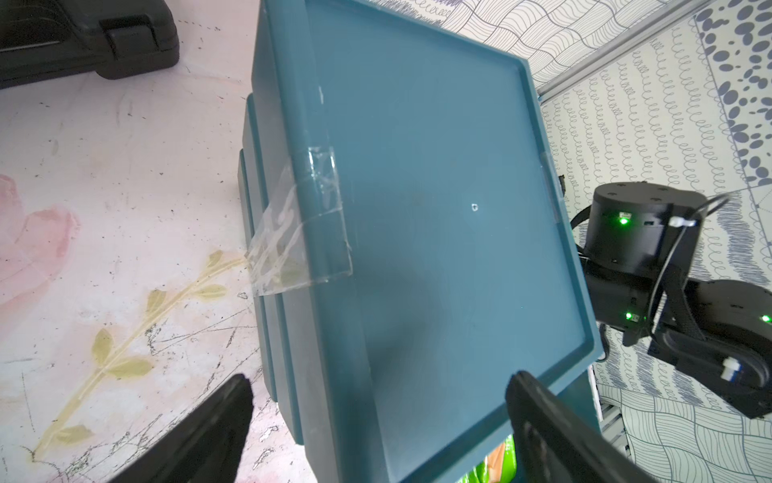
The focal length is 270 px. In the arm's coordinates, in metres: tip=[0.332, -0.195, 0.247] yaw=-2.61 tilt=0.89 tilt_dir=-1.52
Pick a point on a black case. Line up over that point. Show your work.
Black case: pixel (60, 37)
Spot straight below the gripper: (377, 386)
Gap right in the image ≈ -0.193 m
Gap up in the image ≈ 0.222 m
Image right, in the arm's axes = (cos(yaw), sin(yaw)) = (cos(-2.61), sin(-2.61)) = (-0.862, -0.507)
Image up, in the arm's axes = (-sin(yaw), cos(yaw)) = (0.507, -0.862)
Move = gap right × image right + gap up × image up = -0.193 × (-0.862, -0.507) + 0.222 × (0.507, -0.862) = (0.279, -0.094) m
Target = tip + move = (0.332, -0.195) + (0.279, -0.094) = (0.611, -0.289) m
Length of the move = √(0.279² + (-0.094)²) = 0.294 m
Already lined up (within 0.02 m)? 0.294 ≥ 0.02, so no
